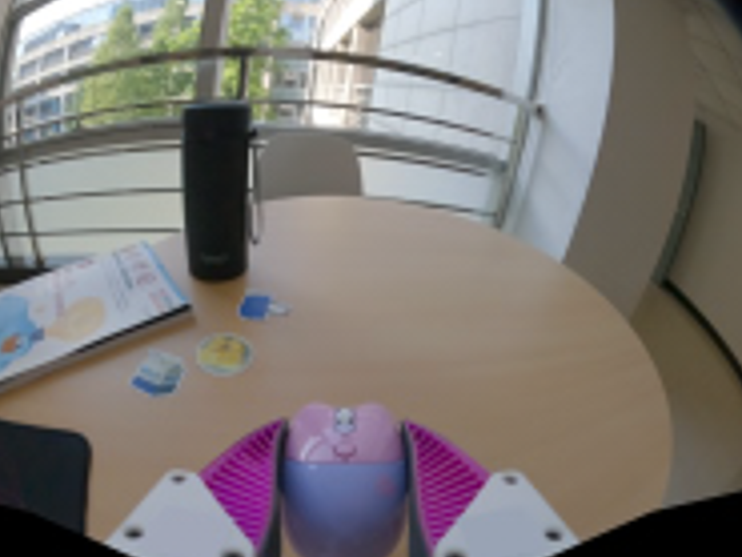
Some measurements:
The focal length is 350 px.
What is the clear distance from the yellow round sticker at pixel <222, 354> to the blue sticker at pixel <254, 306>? ~1.5 inches.
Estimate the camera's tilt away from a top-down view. ~61°.
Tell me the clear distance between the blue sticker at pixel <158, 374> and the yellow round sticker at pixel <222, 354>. ~0.7 inches.
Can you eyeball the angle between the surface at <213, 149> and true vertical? ~3°.
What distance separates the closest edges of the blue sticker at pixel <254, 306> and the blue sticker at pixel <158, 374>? ~3.8 inches.
